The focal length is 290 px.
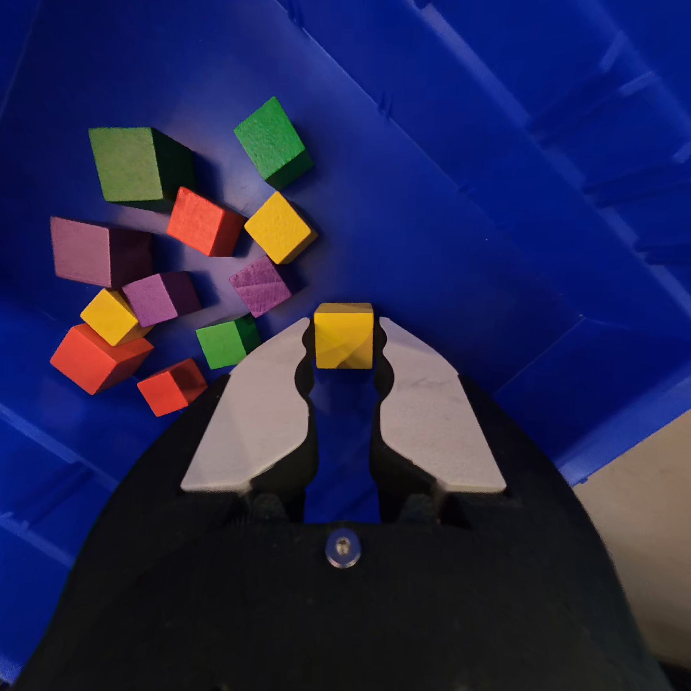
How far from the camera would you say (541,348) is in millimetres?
143

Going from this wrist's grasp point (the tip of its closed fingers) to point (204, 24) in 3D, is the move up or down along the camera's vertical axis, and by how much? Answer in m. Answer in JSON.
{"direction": "up", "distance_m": 0.117}

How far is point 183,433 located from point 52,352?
0.13m

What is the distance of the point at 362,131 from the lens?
122 millimetres

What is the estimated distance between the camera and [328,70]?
116 mm

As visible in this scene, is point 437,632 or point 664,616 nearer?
point 437,632

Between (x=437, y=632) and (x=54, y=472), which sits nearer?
(x=437, y=632)

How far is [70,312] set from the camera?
156 mm

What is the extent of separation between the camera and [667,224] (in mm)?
72

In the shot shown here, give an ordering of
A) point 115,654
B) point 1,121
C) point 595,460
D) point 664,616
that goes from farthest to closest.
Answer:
point 664,616 → point 1,121 → point 595,460 → point 115,654

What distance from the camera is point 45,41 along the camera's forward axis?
0.395 ft

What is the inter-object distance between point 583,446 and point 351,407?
0.10 meters

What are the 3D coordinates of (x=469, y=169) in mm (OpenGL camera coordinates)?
(47, 67, -110)

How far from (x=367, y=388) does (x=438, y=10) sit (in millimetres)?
136

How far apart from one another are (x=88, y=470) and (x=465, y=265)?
0.19 meters

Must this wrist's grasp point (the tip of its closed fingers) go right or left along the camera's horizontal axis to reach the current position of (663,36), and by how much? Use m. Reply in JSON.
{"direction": "right", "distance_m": 0.051}

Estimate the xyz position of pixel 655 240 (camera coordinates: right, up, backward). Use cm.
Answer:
(8.2, 2.8, -7.7)

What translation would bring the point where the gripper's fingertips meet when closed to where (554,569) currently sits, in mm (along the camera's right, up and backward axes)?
(36, -49, 93)

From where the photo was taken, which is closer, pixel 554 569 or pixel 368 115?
pixel 554 569

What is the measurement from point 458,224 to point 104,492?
19.1cm

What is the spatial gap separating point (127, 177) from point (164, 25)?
0.214 feet

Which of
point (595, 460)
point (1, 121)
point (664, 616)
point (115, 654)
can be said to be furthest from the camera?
point (664, 616)

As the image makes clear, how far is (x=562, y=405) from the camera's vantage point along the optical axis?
119mm

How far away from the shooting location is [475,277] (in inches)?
5.35

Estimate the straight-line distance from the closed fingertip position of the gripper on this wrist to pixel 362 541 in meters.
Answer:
0.10

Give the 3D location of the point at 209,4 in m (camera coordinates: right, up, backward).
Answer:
(-0.053, 0.133, -0.113)

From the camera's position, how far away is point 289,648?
0.128 ft
